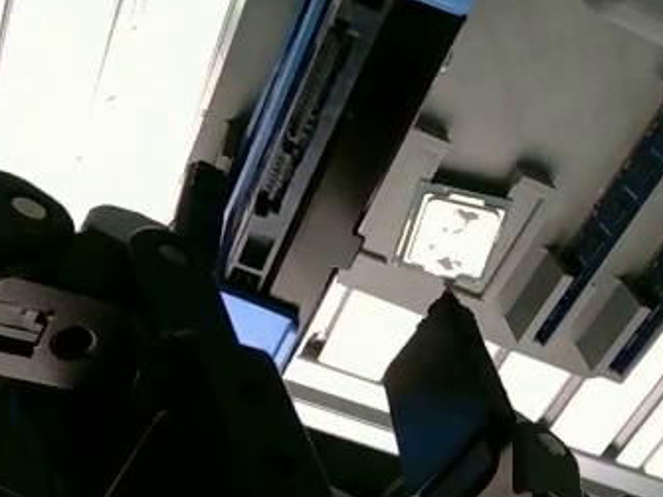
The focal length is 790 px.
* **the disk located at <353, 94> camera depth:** 6.0 in
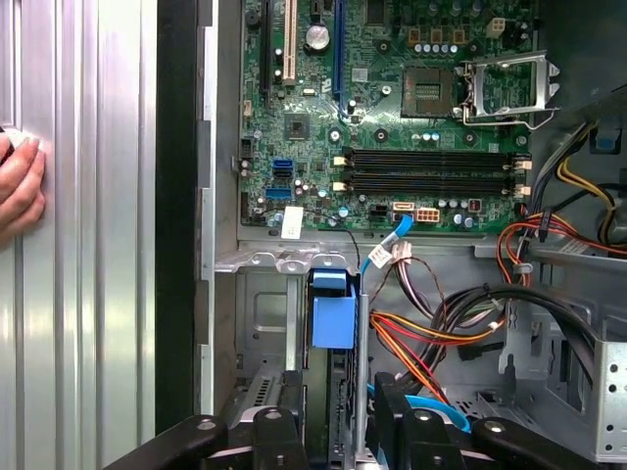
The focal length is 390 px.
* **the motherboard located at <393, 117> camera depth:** 12.8 in
